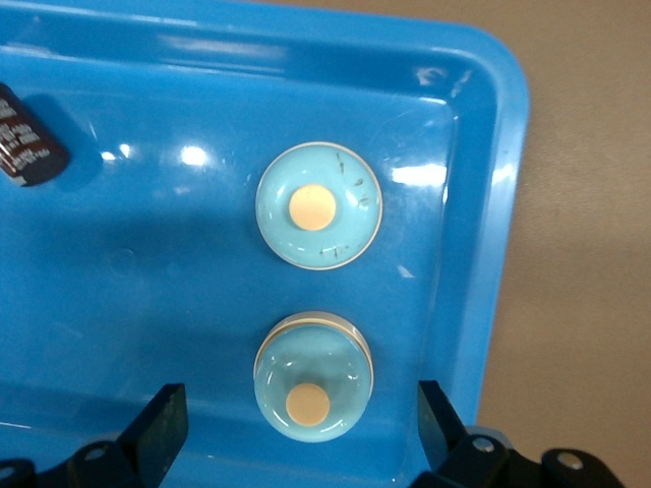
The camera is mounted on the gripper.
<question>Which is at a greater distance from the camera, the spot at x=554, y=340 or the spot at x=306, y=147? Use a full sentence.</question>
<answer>Comparing the spot at x=306, y=147 and the spot at x=554, y=340, the more distant object is the spot at x=554, y=340.</answer>
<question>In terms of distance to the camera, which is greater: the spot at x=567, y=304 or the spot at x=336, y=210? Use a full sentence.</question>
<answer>Of the spot at x=567, y=304 and the spot at x=336, y=210, the one sitting further away is the spot at x=567, y=304.</answer>
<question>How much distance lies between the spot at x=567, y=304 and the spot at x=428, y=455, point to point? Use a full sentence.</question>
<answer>The Euclidean distance from the spot at x=567, y=304 to the spot at x=428, y=455 measures 0.131 m.</answer>
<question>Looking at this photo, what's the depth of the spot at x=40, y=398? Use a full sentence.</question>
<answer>Seen from the camera, the spot at x=40, y=398 lies at a depth of 0.231 m.</answer>
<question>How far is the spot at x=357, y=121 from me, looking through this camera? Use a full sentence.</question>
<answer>The camera's distance to the spot at x=357, y=121 comes out to 0.205 m.</answer>
